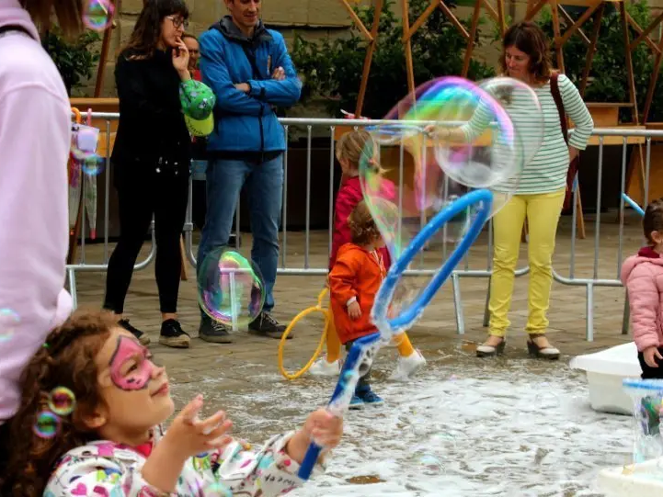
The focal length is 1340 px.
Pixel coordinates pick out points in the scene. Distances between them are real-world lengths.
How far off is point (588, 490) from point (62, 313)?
2.75m

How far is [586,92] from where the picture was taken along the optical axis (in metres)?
13.7

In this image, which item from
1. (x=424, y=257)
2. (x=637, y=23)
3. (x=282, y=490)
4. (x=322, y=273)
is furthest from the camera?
(x=637, y=23)

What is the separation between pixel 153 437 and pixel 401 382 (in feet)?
12.9

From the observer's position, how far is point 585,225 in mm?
13111

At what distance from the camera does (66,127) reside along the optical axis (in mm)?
2208

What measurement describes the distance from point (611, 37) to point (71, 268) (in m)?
7.57

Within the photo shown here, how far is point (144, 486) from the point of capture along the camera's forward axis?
7.53ft

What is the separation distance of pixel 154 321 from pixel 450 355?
189 centimetres

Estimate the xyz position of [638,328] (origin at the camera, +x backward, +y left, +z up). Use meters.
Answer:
(-5.32, -1.23, -0.32)

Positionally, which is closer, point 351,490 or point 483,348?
point 351,490

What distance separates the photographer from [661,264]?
5.41 meters

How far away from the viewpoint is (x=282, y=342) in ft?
20.0

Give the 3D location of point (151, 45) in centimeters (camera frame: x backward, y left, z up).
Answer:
(-680, 91, 103)

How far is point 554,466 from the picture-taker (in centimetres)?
490

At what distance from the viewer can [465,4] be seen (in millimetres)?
11714

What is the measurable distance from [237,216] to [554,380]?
9.27 ft

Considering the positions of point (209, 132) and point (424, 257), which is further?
point (209, 132)

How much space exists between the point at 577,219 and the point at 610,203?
2.23 metres

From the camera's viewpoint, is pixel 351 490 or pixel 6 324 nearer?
pixel 6 324

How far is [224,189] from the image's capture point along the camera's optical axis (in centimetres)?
720

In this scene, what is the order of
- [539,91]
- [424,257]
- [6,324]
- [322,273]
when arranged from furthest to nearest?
[322,273] > [539,91] > [424,257] > [6,324]

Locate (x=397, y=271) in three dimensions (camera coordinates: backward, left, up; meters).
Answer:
(-2.39, -0.12, -0.04)
